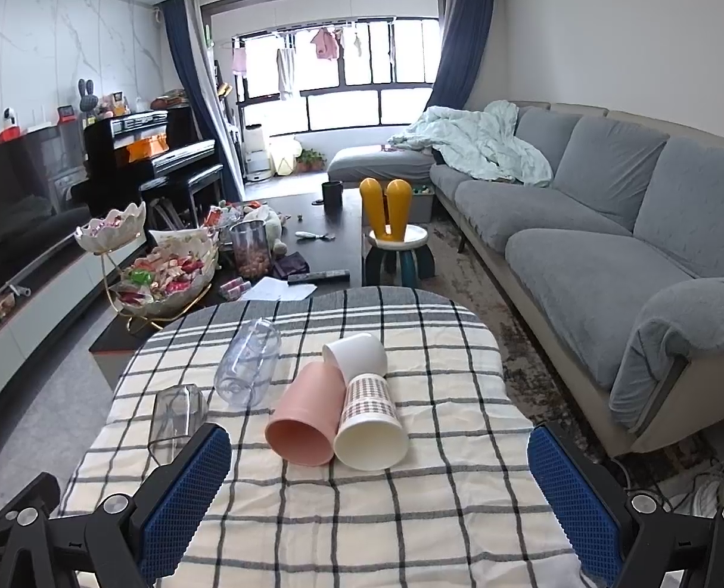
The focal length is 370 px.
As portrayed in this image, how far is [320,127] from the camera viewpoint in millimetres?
4514

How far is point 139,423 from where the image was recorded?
0.41m

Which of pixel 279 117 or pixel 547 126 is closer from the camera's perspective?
pixel 547 126

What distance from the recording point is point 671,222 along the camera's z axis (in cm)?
93.3

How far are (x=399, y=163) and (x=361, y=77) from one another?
8.547ft

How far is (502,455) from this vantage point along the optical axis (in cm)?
34.3

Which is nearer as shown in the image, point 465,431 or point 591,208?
point 465,431

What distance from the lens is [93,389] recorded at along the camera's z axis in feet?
3.91

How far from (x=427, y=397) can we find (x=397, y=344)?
0.12 m

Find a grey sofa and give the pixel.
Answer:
(641, 245)

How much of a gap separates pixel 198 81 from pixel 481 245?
300.4 cm

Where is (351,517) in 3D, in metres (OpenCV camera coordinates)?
(-0.012, 0.209, 0.299)

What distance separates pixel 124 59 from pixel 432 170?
2.78 m

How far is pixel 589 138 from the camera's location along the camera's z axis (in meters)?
1.48

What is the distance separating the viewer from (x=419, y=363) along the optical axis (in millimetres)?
487

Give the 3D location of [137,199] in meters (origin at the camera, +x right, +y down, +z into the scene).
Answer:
(-1.523, -0.664, 2.110)

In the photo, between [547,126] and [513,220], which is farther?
[547,126]

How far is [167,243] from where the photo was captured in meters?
0.91
